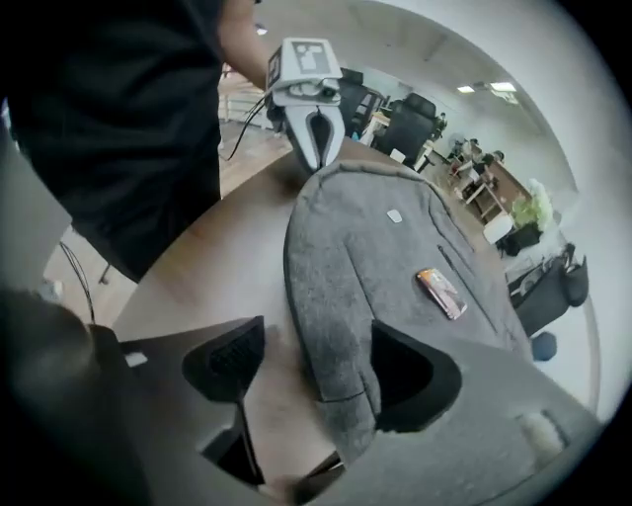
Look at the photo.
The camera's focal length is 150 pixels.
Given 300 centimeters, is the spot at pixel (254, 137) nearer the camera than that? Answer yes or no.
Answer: Yes.
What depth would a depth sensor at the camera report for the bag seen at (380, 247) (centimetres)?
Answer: 17.4 centimeters.
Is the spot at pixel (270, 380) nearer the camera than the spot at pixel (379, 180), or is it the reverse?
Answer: The spot at pixel (270, 380).
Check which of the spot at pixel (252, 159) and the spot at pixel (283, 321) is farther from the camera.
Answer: The spot at pixel (252, 159).
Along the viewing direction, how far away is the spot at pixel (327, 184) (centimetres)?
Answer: 21.1 centimeters.
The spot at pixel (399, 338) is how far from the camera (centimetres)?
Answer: 5.7 centimeters.
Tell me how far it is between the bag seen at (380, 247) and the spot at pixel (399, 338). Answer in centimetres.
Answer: 13.1 centimeters.
